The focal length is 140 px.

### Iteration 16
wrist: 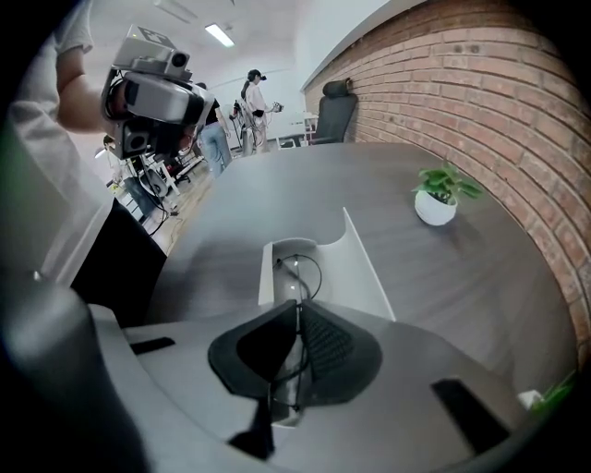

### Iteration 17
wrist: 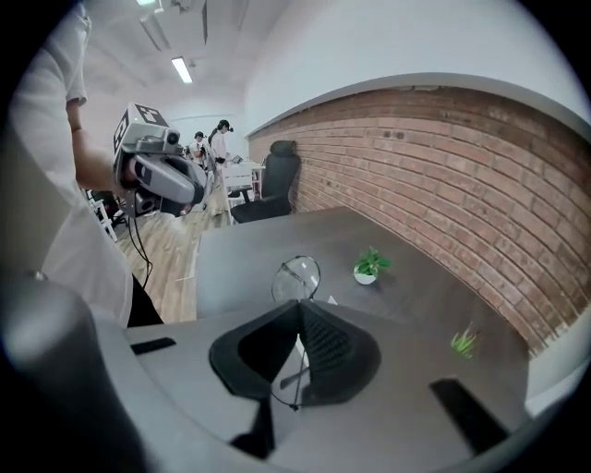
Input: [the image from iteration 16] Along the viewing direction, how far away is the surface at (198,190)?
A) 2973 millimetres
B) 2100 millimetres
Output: B
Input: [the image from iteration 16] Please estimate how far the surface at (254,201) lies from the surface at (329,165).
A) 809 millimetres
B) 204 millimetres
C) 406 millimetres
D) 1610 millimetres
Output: B
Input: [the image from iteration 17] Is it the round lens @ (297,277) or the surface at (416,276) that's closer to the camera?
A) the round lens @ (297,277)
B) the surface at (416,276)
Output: A
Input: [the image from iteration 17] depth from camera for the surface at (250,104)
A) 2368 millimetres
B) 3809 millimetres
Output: A
